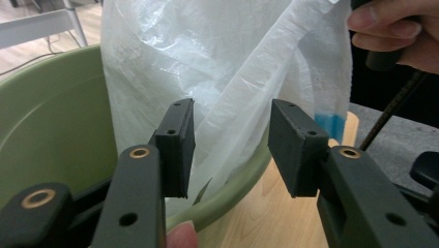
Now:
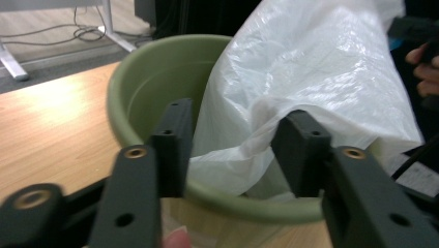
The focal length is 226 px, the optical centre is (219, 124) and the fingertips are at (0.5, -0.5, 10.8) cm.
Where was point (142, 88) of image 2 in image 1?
[32, 115]
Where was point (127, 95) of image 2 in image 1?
[6, 125]
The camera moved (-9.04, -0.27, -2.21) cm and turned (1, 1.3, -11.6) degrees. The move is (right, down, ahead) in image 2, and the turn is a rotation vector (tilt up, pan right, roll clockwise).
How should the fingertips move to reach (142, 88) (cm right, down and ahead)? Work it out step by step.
In image 1: (32, 115)
Lens distortion: small
With the camera's turn undone = (32, 115) rotated by (-1, -1.3, 11.6) degrees = (29, 80)
Parallax in x = 29 - 142 = -113 px
Pixels from centre = 29 - 219 = -190 px
Depth = (focal length · move right - pixels from centre · move ahead) / parallax = (226 · (-9.04) - (-190) · (-2.21)) / (-113) = (-2043.04 - 419.9) / (-113) = -2462.94 / (-113) = 21.8 cm
Right of the camera = (x - centre x) · depth / focal length = (142 - 219) · 21.8 / 226 = -7.4 cm
Down from the camera = (y - centre y) · depth / focal length = (88 - 124) · 21.8 / 226 = -3.5 cm
From the fingertips = (right, down, depth) - fingertips = (-7.4, -3.5, 21.8) - (0.5, -0.5, 10.8) = (-7.9, -3.0, 11.0) cm
Between the fingers? no
